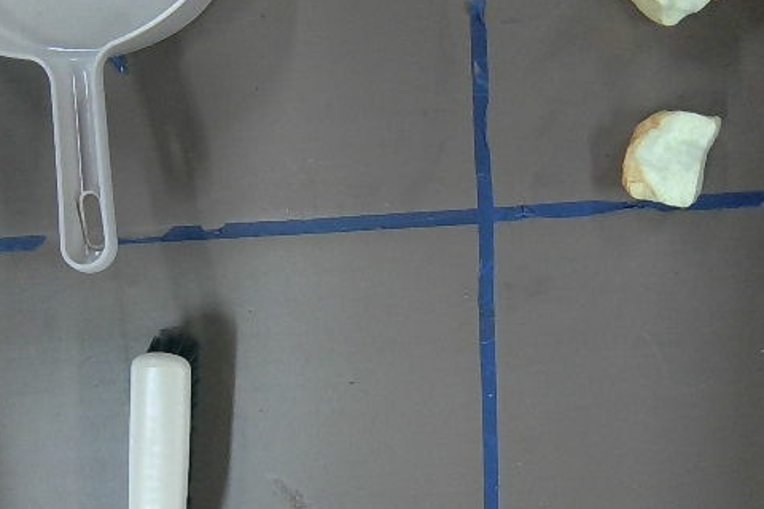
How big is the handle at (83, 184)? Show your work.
Physical span ≈ 13.3 cm
Edges: (73, 55), (90, 273)
Apparent span = √((90 - 73)² + (273 - 55)²) = 219 px
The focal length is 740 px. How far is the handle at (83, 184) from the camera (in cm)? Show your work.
Depth = focal length · physical span / apparent span = 740 · 13.3 / 219 = 44.9 cm
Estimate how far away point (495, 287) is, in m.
0.491
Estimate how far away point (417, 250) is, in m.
0.492
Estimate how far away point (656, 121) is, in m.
0.443
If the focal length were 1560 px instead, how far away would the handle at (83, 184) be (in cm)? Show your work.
Depth = focal length · physical span / apparent span = 1560 · 13.3 / 219 = 94.7 cm
